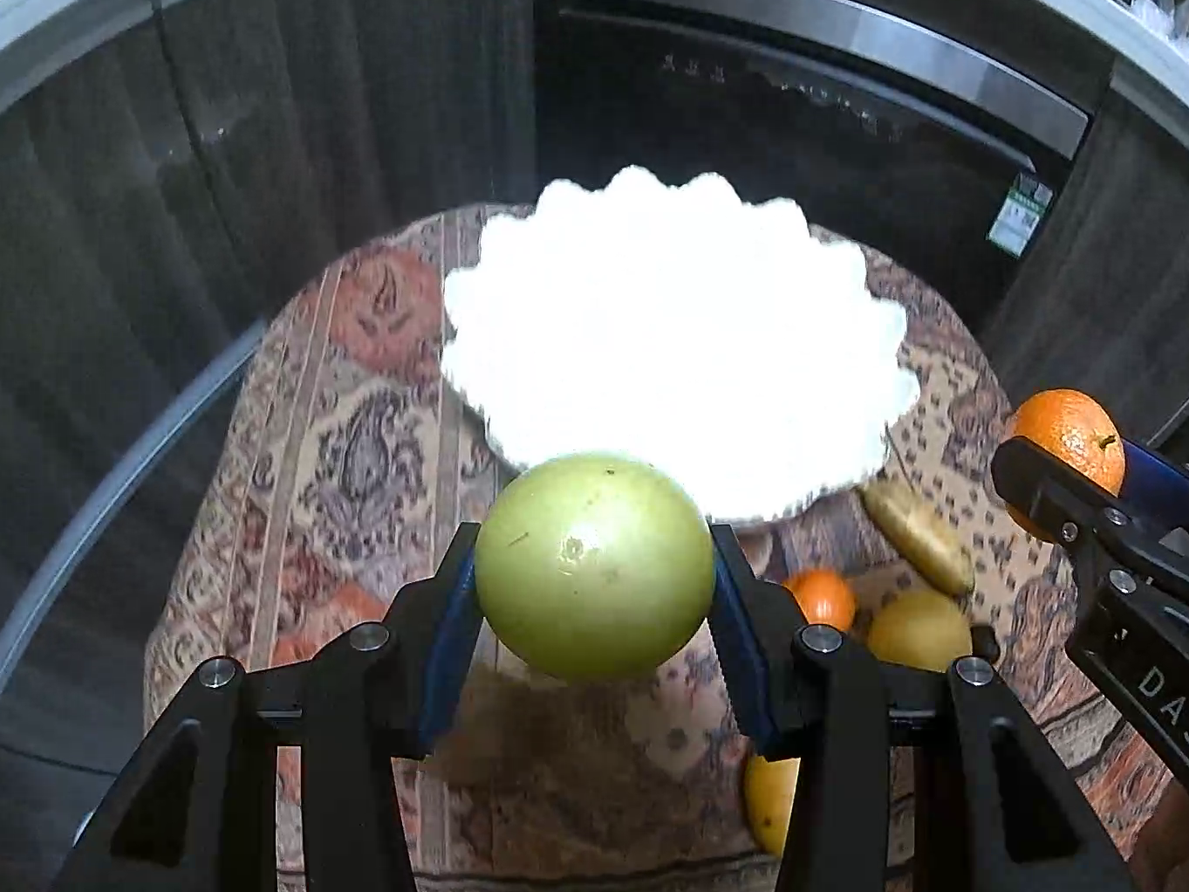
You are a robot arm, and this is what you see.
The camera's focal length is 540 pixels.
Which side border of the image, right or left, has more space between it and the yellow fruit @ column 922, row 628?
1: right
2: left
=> 2: left
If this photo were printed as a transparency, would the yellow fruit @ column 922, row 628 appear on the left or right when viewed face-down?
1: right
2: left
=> 2: left
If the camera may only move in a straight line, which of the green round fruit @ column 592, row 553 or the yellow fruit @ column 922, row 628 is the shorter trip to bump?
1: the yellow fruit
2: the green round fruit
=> 2: the green round fruit
